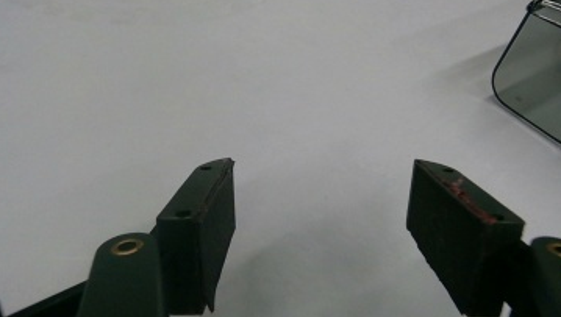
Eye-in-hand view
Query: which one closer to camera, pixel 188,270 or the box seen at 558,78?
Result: pixel 188,270
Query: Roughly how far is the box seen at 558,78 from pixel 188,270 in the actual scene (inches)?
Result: 7.4in
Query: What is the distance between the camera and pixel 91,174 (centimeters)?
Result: 14.1cm
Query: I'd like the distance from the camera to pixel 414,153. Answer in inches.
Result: 6.1in
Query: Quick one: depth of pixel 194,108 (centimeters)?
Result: 16.8cm
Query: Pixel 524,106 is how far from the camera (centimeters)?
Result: 17.7cm
